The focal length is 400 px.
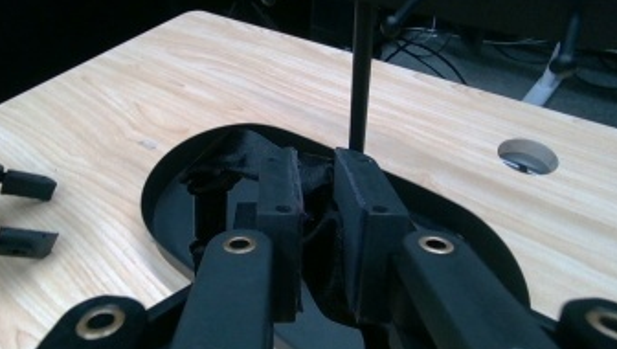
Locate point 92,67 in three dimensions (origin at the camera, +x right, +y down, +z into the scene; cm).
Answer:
(-30.0, -15.0, 53.2)

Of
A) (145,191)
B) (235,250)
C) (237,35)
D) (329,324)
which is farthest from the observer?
(237,35)

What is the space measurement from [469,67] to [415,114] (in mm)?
1430

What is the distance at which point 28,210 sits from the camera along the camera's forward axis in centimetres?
34.7

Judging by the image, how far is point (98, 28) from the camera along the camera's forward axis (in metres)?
1.161

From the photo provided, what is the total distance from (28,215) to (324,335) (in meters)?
0.284

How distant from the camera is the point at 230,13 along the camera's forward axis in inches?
60.03

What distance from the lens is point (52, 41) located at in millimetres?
1057

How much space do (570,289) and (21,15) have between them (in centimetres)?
124.5

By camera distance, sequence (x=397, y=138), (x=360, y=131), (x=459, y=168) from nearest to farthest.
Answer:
1. (x=360, y=131)
2. (x=459, y=168)
3. (x=397, y=138)

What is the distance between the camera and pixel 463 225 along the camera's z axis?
11.72 inches

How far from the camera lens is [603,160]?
0.370 metres

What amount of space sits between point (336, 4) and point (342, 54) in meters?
1.107

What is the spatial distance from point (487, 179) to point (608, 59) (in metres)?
1.773

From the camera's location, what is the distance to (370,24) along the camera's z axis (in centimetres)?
23.2

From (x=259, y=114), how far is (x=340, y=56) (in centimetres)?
15.5

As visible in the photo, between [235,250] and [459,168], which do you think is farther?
[459,168]

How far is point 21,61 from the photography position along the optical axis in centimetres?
100.6

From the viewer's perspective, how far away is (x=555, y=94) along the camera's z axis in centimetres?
153.3

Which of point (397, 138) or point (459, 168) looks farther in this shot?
point (397, 138)

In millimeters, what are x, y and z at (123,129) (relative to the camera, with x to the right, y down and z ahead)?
(-205, -50, 429)

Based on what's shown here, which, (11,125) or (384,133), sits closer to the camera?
(384,133)

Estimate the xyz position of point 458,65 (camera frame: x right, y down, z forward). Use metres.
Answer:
(0.622, -0.457, 1.702)
